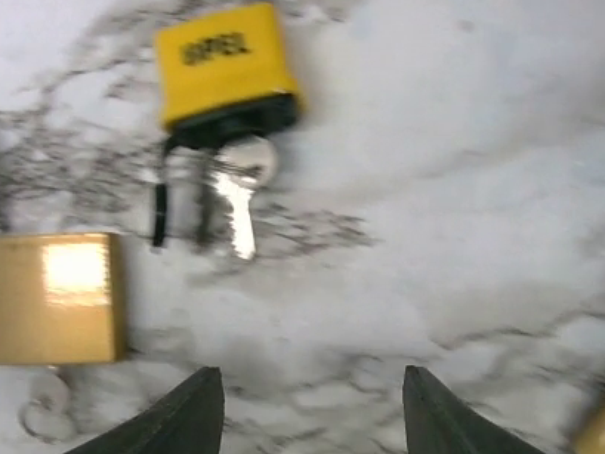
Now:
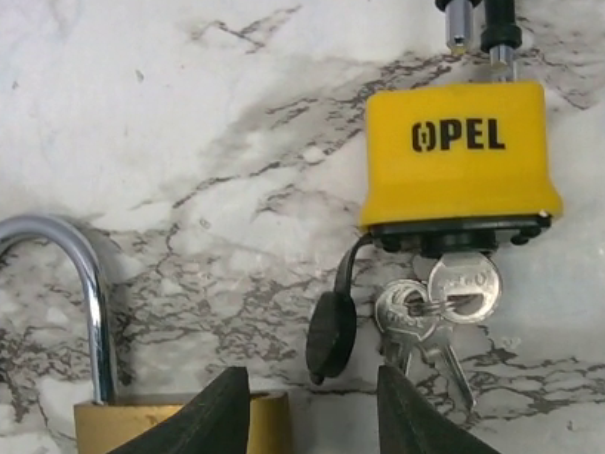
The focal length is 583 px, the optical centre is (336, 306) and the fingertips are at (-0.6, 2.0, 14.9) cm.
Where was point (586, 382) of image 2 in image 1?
[337, 230]
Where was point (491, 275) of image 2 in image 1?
[267, 151]
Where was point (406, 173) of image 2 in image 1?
[185, 80]
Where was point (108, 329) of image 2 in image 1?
out of view
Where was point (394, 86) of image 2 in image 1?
[202, 5]
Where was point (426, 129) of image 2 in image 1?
[195, 47]
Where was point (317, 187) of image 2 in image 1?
[148, 79]
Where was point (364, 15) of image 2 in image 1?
out of view
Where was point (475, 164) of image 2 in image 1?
[232, 66]
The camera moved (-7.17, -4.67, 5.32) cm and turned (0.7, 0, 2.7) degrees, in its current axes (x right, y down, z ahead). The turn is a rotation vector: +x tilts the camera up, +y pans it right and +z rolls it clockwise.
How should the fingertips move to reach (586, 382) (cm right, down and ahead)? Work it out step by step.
Match in image 1: (337, 230)
Lens distortion: small
With the camera's turn undone = (337, 230) rotated by (-0.7, 0, -2.7) degrees = (334, 237)
Disparity in x = 334 − 586 = -252 px
Pixels from centre = 334 − 336 = -2 px
Depth = (focal length × move right − pixels from centre × move ahead) ÷ disparity = (583 × (-7.17) − (-2) × 5.32) ÷ (-252) = (-4180.11 − (-10.64)) ÷ (-252) = -4169.47 ÷ (-252) = 16.5 cm
Right of the camera = (x − centre x) × depth ÷ focal length = (586 − 336) × 16.5 ÷ 583 = 7.1 cm
Down from the camera = (y − centre y) × depth ÷ focal length = (382 − 306) × 16.5 ÷ 583 = 2.2 cm
From the fingertips = (right, down, depth) − fingertips = (7.1, 2.2, 16.5) − (-0.6, 2.0, 14.9) = (7.7, 0.2, 1.6) cm
If I closed now, would that point be between the fingertips? no
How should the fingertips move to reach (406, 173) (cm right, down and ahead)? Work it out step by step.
Match in image 1: (185, 80)
Lens distortion: small
With the camera's turn undone = (185, 80) rotated by (-0.7, 0, -2.7) degrees = (175, 95)
Disparity in x = 175 − 406 = -231 px
Pixels from centre = 175 − 336 = -161 px
Depth = (focal length × move right − pixels from centre × move ahead) ÷ disparity = (583 × (-7.17) − (-161) × 5.32) ÷ (-231) = (-4180.11 − (-856.52)) ÷ (-231) = -3323.59 ÷ (-231) = 14.4 cm
Right of the camera = (x − centre x) × depth ÷ focal length = (406 − 336) × 14.4 ÷ 583 = 1.7 cm
Down from the camera = (y − centre y) × depth ÷ focal length = (173 − 306) × 14.4 ÷ 583 = -3.3 cm
From the fingertips = (right, down, depth) − fingertips = (1.7, -3.3, 14.4) − (-0.6, 2.0, 14.9) = (2.3, -5.3, -0.5) cm
If I closed now, would that point be between the fingertips? no
